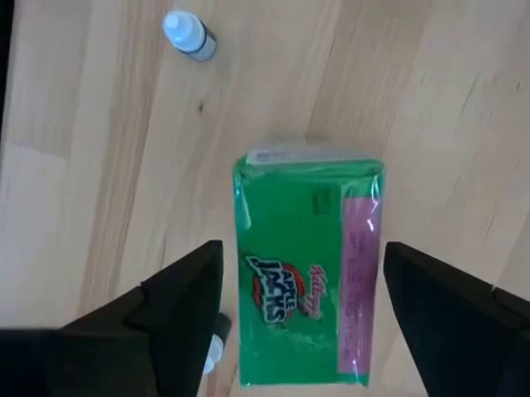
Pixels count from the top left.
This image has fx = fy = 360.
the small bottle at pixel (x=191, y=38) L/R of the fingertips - left
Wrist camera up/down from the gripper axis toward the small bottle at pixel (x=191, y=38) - up
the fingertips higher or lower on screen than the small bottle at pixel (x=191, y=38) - lower
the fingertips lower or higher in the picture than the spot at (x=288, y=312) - higher
